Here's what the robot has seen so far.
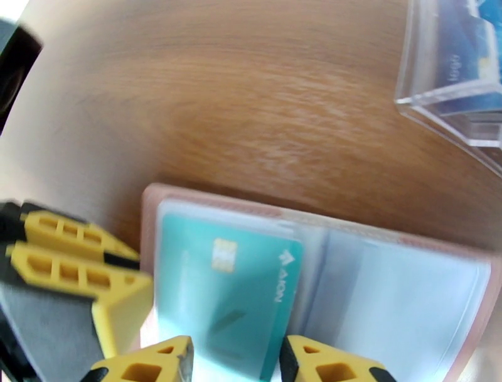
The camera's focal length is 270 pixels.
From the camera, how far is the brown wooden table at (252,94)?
About 0.097 meters
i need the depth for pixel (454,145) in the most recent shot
About 0.072 meters
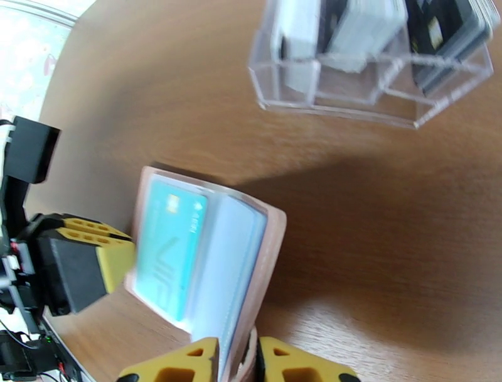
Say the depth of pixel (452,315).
About 0.094 meters
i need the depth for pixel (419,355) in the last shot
About 0.100 meters
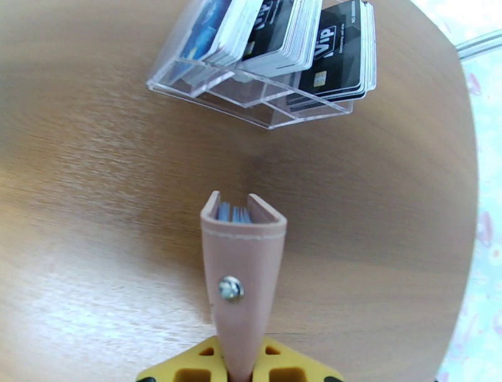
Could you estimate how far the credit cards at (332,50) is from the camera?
About 0.133 meters
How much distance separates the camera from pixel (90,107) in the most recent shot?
About 0.147 meters
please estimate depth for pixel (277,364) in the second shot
About 0.068 meters
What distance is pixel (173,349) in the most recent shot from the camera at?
About 0.167 meters
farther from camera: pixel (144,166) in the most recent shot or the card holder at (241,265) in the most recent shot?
Pixel (144,166) in the most recent shot
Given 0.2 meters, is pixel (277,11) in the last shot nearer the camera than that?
Yes
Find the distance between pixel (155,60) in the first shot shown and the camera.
About 0.110 meters
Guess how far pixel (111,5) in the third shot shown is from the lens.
About 0.143 meters
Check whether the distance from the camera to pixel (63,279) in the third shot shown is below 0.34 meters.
Yes
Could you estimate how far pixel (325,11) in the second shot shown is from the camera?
About 0.080 meters
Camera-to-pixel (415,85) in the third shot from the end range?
About 0.074 meters
